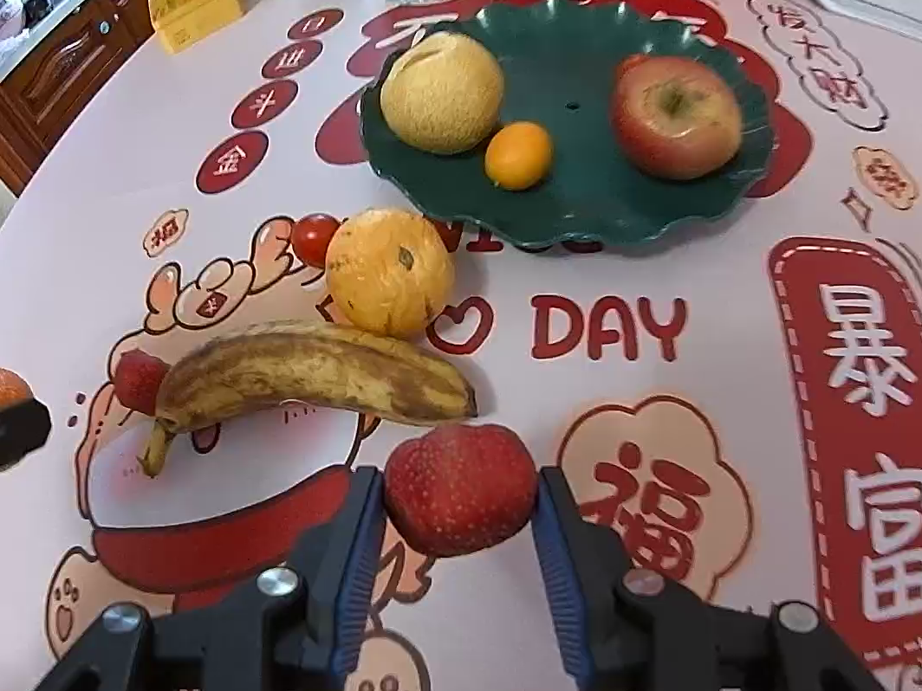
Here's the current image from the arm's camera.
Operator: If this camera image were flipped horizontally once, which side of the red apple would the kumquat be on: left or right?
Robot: Right
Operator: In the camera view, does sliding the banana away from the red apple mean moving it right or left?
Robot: Left
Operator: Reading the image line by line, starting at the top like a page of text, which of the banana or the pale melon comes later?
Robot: The banana
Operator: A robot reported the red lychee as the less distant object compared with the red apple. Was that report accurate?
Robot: Yes
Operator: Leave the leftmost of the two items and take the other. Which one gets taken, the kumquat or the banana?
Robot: The kumquat
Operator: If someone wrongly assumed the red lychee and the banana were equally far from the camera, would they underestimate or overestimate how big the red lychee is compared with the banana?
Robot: Overestimate
